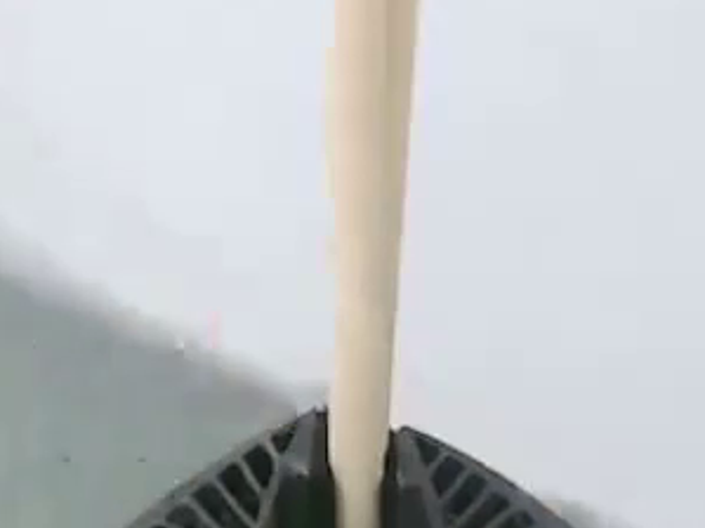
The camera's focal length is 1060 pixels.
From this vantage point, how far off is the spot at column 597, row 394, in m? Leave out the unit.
0.51

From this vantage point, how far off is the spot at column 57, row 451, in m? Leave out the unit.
0.53

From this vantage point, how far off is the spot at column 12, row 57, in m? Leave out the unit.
0.63

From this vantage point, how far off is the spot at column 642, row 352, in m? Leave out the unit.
0.49

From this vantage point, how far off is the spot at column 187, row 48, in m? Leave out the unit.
0.56

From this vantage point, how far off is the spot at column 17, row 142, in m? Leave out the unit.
0.65

